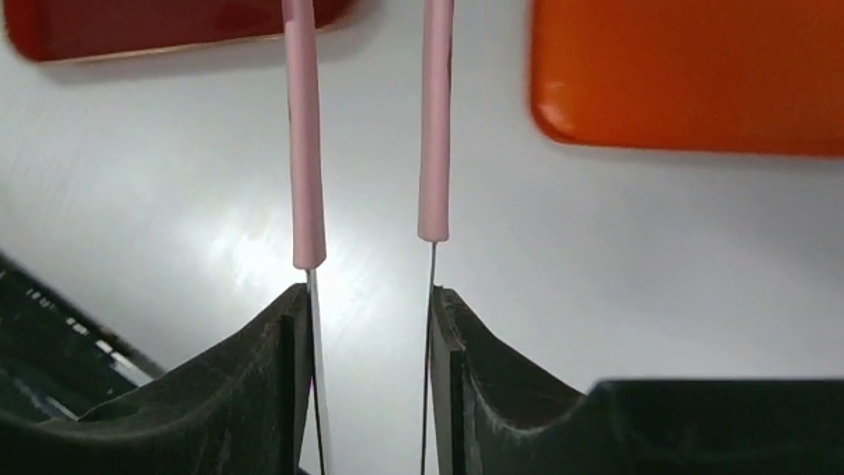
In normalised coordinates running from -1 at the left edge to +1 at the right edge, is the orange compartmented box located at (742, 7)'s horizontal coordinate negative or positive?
positive
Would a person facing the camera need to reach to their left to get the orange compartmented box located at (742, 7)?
yes
